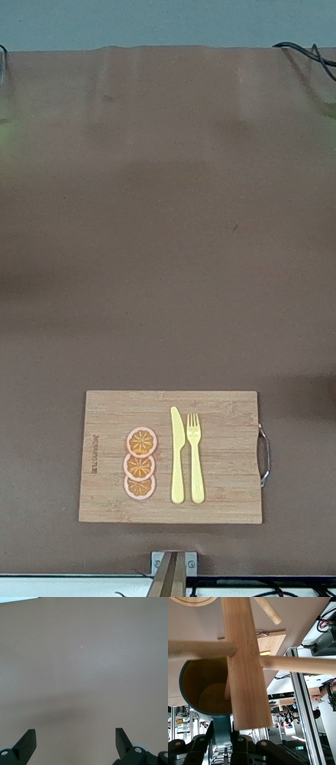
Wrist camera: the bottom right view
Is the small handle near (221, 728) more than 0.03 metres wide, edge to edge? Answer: Nope
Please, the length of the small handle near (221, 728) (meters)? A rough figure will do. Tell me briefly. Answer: A ruler laid along the small handle near (221, 728) would read about 0.03 metres.
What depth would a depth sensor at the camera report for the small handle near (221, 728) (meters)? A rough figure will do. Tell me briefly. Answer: The range from the camera to the small handle near (221, 728) is 0.13 metres.
